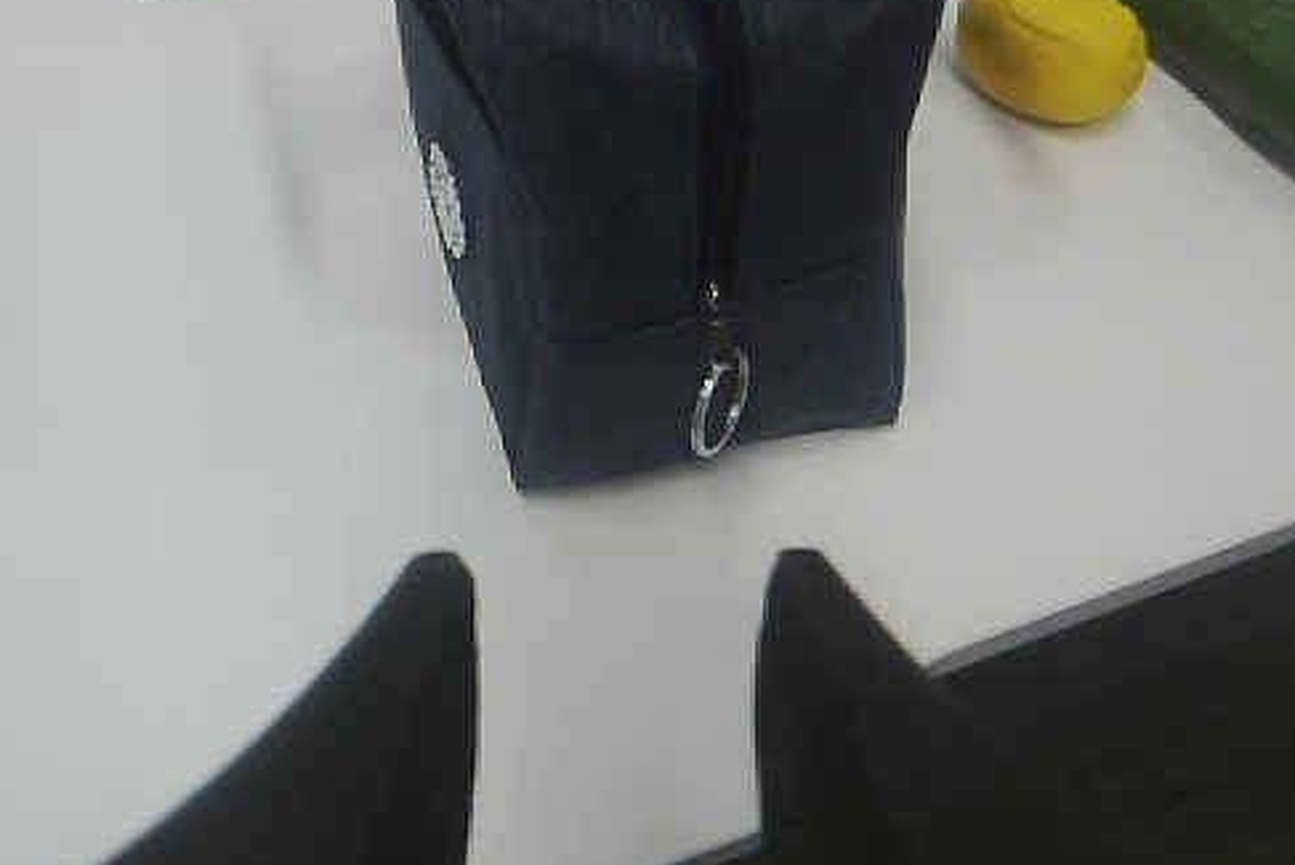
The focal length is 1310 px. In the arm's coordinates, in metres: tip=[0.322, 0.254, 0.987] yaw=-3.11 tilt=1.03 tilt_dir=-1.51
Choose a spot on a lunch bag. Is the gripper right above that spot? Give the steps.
Lunch bag: at (658, 105)
Spot straight below the gripper: below the picture
Offset right in the picture ≈ 0.007 m
Offset up in the picture ≈ 0.139 m
Picture right, in the arm's axes = (cos(yaw), sin(yaw)) = (cos(-3.11), sin(-3.11)) = (-1.000, -0.032)
Picture up, in the arm's axes = (-sin(yaw), cos(yaw)) = (0.032, -1.000)
Move = offset right × picture right + offset up × picture up = 0.007 × (-1.000, -0.032) + 0.139 × (0.032, -1.000) = (-0.003, -0.139) m
Target = tip + move = (0.322, 0.254) + (-0.003, -0.139) = (0.319, 0.115) m
Distance to move = √((-0.003)² + (-0.139)²) = 0.139 m
Lined up (within 0.02 m)? 0.139 ≥ 0.02, so no
